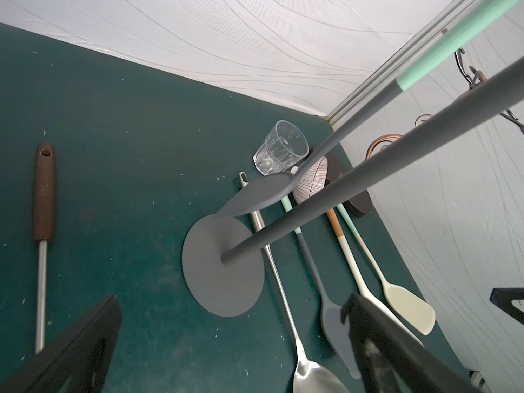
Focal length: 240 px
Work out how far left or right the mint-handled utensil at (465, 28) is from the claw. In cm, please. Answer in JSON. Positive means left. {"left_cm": -12.6}
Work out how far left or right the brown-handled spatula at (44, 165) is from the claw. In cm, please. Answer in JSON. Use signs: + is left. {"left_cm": 21.9}
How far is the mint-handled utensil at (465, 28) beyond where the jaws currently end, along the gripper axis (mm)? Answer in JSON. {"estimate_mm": 85}
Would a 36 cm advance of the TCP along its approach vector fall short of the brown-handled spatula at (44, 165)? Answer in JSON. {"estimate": false}
